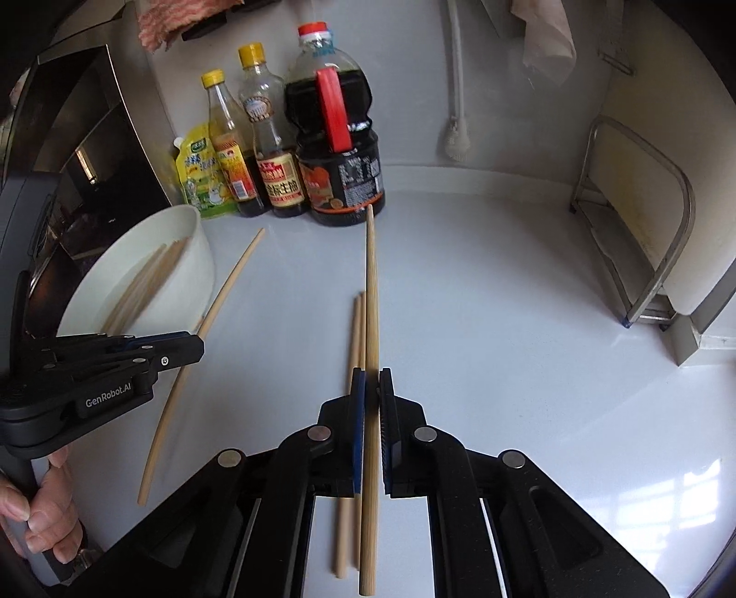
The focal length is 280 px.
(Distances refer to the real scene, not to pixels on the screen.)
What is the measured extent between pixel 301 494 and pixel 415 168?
399mm

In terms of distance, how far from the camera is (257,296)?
294 mm

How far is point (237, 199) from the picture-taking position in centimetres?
37.6

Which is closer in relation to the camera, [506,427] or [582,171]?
[506,427]

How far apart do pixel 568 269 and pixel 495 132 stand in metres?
0.20

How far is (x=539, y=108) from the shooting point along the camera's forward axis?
242 millimetres

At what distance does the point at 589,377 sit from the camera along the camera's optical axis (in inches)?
7.34

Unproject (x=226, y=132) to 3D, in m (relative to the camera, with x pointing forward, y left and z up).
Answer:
(0.290, 0.196, 0.247)

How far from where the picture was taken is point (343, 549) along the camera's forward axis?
0.455ft

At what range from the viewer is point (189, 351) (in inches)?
5.96

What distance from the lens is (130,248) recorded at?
1.097ft

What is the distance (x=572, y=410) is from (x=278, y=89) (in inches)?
17.36

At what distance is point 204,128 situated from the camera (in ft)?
1.12

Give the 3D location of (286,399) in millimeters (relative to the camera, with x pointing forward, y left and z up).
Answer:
(217, 68, -70)

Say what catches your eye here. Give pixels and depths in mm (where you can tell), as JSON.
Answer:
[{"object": "dark appliance", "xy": [82, 152]}, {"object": "metal rack", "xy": [643, 230]}, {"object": "bowl", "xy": [193, 257], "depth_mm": 245}]

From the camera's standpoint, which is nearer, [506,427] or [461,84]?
[506,427]

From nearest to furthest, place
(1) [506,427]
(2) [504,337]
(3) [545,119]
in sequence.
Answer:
(1) [506,427] < (2) [504,337] < (3) [545,119]

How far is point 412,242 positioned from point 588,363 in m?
0.23
